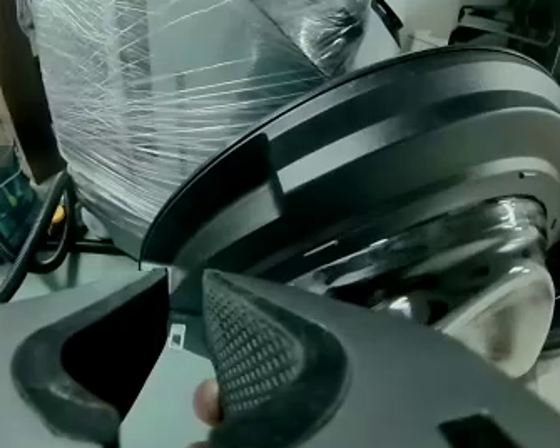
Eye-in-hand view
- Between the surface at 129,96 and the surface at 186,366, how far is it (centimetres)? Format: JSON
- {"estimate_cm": 63.2}
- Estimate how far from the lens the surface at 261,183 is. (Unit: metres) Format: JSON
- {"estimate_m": 0.138}
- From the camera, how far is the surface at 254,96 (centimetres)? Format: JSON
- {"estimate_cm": 30.1}
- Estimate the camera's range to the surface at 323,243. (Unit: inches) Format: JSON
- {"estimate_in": 5.9}
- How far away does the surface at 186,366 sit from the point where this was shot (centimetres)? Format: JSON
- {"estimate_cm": 59.7}
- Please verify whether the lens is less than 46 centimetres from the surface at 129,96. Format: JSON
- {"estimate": true}
